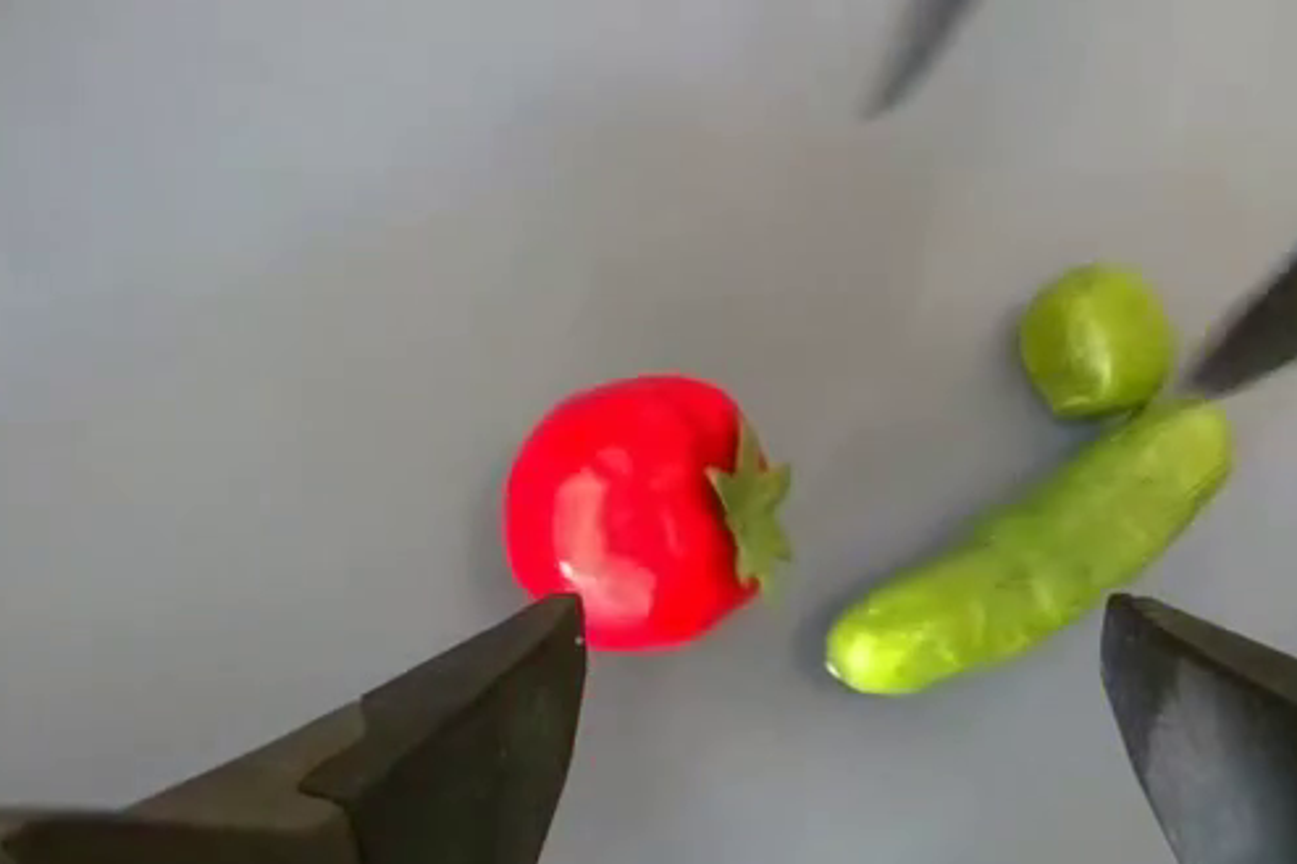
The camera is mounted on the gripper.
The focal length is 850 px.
If pixel rows were numbered from the bottom of the photo upward, which of the green pod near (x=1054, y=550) or the yellow-green ball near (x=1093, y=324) would sit on a lower-numbered row?
the green pod
Nudging the green pod so it sits further from the image's vertical centre line means moving it which way, right or left?
right
